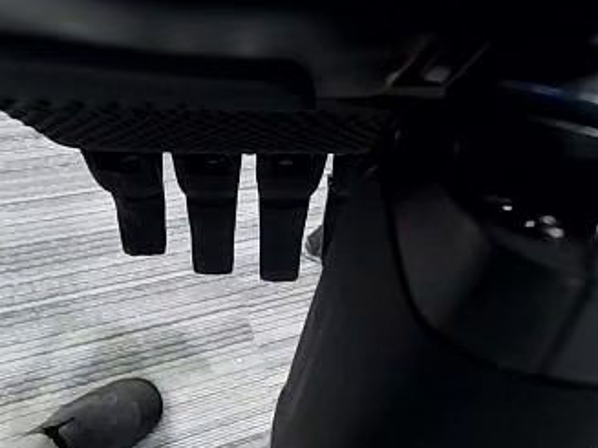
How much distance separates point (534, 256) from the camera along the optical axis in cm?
4.8

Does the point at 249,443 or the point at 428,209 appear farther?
the point at 249,443

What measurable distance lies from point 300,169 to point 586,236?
0.223ft

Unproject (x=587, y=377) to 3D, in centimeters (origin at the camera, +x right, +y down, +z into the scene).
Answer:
(2.6, 1.4, 5.2)

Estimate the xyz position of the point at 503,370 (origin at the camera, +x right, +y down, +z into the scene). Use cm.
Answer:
(1.9, 1.3, 5.2)

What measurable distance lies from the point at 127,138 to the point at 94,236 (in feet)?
1.604

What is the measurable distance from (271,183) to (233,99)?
6.0 centimetres

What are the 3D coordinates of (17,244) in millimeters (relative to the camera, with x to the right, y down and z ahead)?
(-267, 19, 511)

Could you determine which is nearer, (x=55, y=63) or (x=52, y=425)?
(x=55, y=63)

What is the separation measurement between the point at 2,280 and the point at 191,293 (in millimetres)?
177

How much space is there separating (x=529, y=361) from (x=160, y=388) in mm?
520

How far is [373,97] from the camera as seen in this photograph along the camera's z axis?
6.2 cm

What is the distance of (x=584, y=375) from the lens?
52 millimetres

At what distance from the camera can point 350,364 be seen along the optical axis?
0.204ft

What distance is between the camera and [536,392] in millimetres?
52

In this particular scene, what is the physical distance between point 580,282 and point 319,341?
0.031m

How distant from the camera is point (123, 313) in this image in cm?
53.0

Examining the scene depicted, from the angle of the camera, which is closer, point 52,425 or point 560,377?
point 560,377

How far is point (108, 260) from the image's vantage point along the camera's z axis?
53.7cm

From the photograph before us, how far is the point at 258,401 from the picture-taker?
1.828 feet

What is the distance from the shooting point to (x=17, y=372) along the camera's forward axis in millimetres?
485
